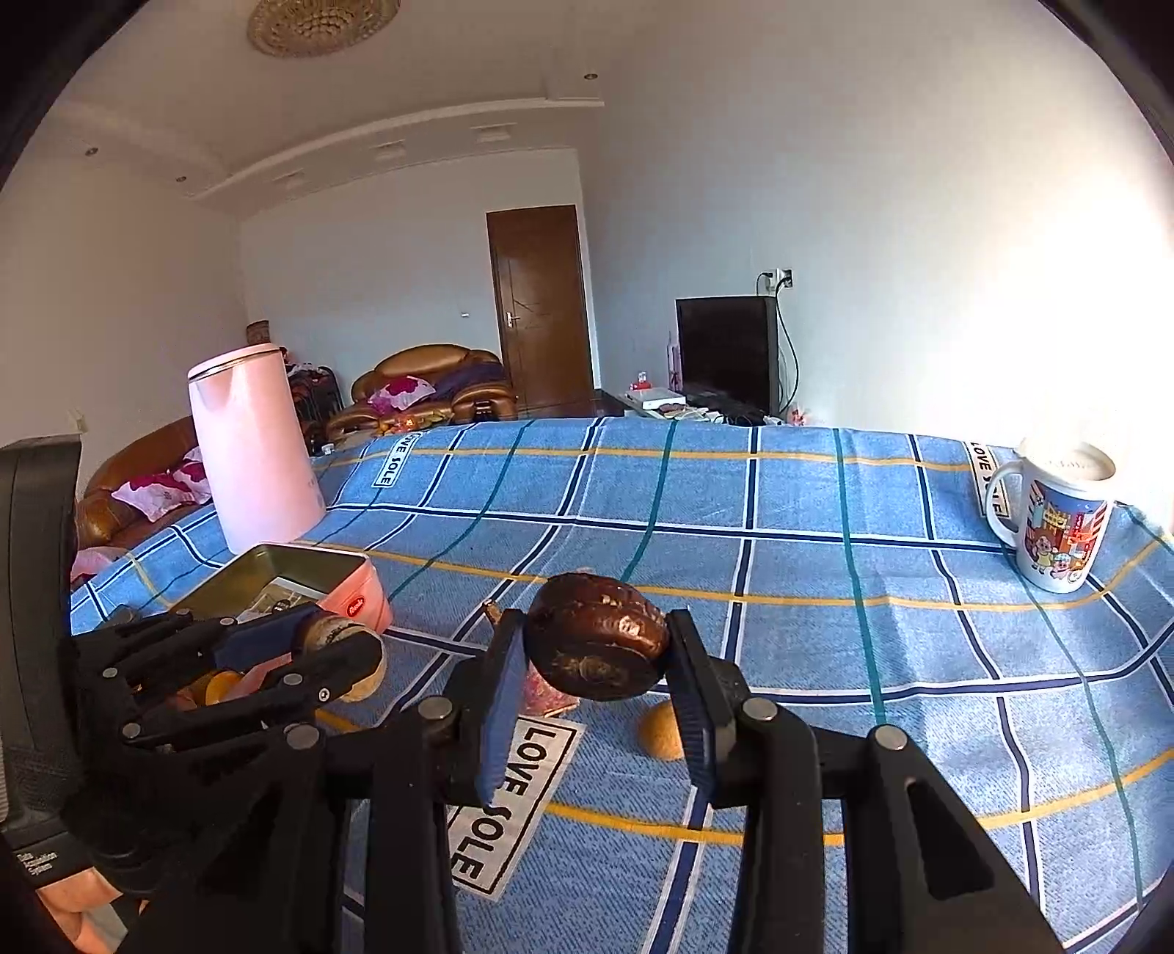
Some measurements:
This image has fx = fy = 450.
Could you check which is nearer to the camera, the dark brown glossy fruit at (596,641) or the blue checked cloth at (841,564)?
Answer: the dark brown glossy fruit
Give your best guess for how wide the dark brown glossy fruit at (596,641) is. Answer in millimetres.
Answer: 34 millimetres
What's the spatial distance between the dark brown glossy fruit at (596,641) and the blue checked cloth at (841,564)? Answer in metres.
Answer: 0.250 metres
